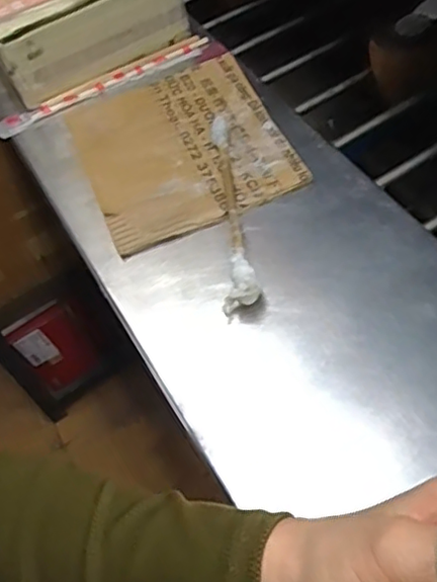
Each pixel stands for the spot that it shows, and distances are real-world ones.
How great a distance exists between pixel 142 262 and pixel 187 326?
71 mm

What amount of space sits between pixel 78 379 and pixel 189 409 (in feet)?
2.862

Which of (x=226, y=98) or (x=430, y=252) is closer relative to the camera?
(x=430, y=252)

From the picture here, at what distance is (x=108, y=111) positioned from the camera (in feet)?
1.966

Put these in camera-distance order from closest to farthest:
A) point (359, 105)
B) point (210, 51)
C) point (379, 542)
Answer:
point (379, 542) → point (210, 51) → point (359, 105)

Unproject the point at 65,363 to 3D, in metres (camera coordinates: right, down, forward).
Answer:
(-0.293, 0.136, 1.212)

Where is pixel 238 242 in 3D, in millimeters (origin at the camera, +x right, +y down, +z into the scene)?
(15, -39, 482)

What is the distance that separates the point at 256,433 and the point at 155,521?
136mm

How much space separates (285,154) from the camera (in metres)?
0.534

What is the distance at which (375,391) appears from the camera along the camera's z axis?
41.8 centimetres

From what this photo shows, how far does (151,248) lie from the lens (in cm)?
50.5

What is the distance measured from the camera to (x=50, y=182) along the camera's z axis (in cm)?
56.2

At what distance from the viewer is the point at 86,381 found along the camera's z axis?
4.166ft

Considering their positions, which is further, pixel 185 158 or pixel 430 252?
pixel 185 158

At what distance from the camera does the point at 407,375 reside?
421 mm

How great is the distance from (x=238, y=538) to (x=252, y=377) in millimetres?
178

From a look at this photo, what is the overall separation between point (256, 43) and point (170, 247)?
35.1 centimetres

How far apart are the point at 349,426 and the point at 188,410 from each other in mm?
107

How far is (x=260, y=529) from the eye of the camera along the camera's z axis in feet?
0.867

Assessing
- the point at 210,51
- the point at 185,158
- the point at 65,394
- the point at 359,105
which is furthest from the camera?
the point at 65,394

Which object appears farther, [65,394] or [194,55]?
[65,394]

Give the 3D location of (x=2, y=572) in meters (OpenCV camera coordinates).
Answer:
(-0.104, 0.134, 0.317)

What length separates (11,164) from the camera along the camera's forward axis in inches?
29.53
